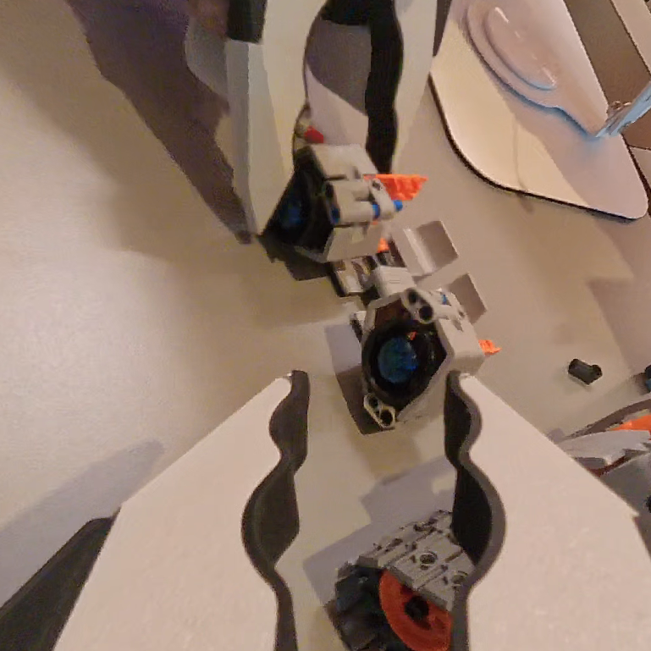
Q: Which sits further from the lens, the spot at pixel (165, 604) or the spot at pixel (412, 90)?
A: the spot at pixel (412, 90)
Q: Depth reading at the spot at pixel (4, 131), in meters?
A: ~0.255 metres
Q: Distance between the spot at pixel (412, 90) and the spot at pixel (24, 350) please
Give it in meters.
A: ~0.176 metres
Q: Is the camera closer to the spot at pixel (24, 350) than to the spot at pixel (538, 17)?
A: yes
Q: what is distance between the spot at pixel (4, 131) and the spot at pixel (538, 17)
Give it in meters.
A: ~0.384 metres
